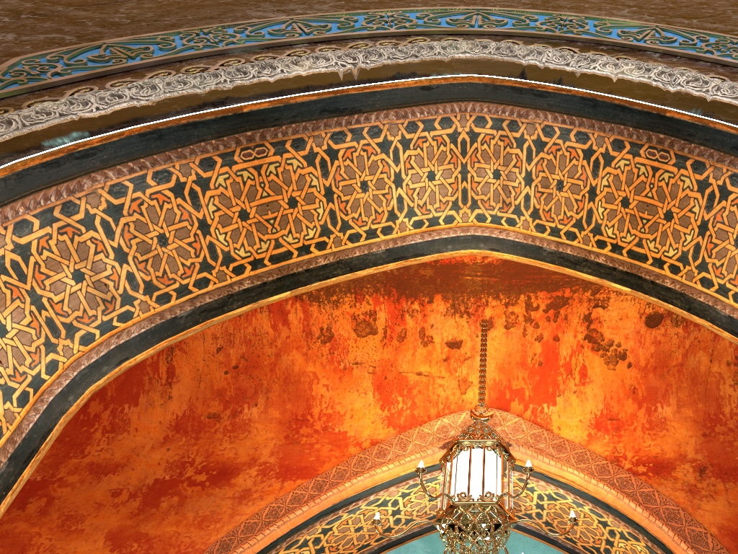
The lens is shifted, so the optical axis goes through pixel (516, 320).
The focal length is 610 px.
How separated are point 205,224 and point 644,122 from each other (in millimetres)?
2248

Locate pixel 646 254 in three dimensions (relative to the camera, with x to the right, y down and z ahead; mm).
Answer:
(728, -379, 3491)

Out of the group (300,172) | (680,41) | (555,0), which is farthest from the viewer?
(555,0)

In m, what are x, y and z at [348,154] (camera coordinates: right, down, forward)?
(-0.91, -0.89, 3.27)

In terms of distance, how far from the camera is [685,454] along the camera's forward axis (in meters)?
5.34

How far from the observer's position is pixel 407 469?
516 centimetres

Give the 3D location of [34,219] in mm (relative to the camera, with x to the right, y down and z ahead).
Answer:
(-1987, -416, 2520)

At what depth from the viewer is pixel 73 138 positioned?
8.37ft

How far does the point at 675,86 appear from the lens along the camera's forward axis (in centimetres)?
292

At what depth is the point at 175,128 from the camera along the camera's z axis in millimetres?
2760

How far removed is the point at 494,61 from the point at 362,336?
2853mm

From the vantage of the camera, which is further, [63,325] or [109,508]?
[109,508]

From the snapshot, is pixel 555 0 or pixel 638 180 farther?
pixel 555 0

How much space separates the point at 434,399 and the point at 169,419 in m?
2.30

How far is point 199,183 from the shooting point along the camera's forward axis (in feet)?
9.69

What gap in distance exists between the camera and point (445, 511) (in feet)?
12.1

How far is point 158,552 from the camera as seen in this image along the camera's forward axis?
4.55 m

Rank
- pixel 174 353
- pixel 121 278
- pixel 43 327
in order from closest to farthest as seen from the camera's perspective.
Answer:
pixel 43 327, pixel 121 278, pixel 174 353

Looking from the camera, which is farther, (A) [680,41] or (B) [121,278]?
(A) [680,41]

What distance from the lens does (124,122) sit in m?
2.68

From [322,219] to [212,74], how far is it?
34.7 inches

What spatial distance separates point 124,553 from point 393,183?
346 centimetres

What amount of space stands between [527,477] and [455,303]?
2249 millimetres
